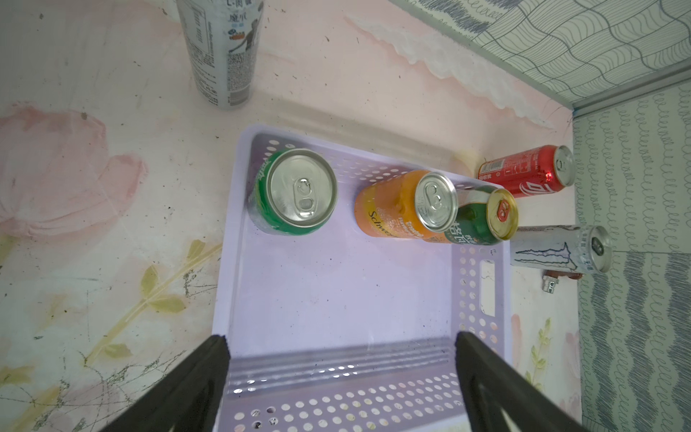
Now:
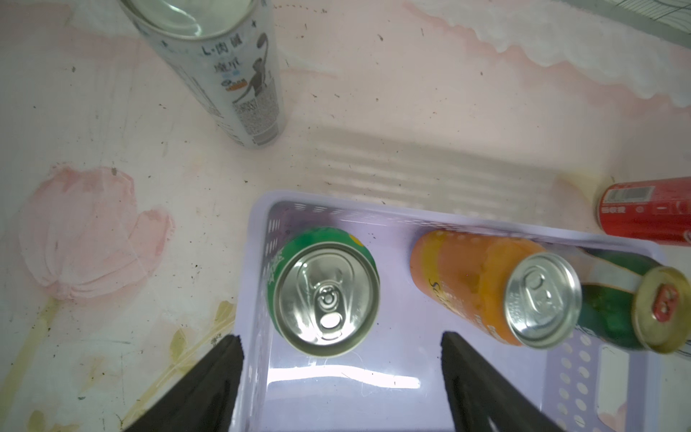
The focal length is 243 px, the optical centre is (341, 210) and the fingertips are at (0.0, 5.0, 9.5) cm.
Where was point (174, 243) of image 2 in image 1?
[147, 187]
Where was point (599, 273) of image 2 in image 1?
[470, 196]
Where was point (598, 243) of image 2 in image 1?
[472, 184]
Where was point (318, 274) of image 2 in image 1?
[296, 171]
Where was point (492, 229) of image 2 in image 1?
[408, 169]
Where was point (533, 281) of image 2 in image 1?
[430, 190]
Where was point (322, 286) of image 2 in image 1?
[300, 179]
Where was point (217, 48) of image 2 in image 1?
[236, 2]
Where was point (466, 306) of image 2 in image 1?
[393, 215]
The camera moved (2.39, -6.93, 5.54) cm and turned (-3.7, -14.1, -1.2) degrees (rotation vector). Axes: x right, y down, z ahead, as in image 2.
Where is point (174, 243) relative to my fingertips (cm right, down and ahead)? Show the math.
Same point in image 1: (147, 187)
Lens distortion: small
Without the rotation = (147, 187) rotated by (3.7, 14.1, 1.2) degrees = (230, 172)
Shift in y = 172 − 243 = -71 px
Pixels from centre = 172 − 210 = -38 px
Depth = (focal length × move down − pixels from centre × move ahead) ÷ shift = (243 × (-6.93) − (-38) × 5.54) ÷ (-71) = (-1683.99 − (-210.52)) ÷ (-71) = -1473.47 ÷ (-71) = 20.8 cm
Right of the camera = (x − centre x) × depth ÷ focal length = (174 − 341) × 20.8 ÷ 243 = -14.3 cm
Down from the camera = (y − centre y) × depth ÷ focal length = (243 − 210) × 20.8 ÷ 243 = 2.8 cm
Offset = (right, down, depth) − fingertips = (-14.3, 2.8, 20.8) − (0.0, 5.0, 9.5) = (-14.3, -2.2, 11.3) cm
Would closing now pinch that exact spot? no
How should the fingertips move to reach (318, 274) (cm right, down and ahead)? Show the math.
Same point in image 1: (296, 171)
Lens distortion: small
Without the rotation = (296, 171) rotated by (3.7, 14.1, 1.2) degrees = (357, 155)
Shift in y = 155 − 274 = -119 px
Pixels from centre = 155 − 210 = -55 px
Depth = (focal length × move down − pixels from centre × move ahead) ÷ shift = (243 × (-6.93) − (-55) × 5.54) ÷ (-119) = (-1683.99 − (-304.7)) ÷ (-119) = -1379.29 ÷ (-119) = 11.6 cm
Right of the camera ≈ -1.1 cm
Down from the camera ≈ 2.8 cm
Offset = (right, down, depth) − fingertips = (-1.1, 2.8, 11.6) − (0.0, 5.0, 9.5) = (-1.1, -2.2, 2.1) cm
Would closing now pinch that exact spot? no
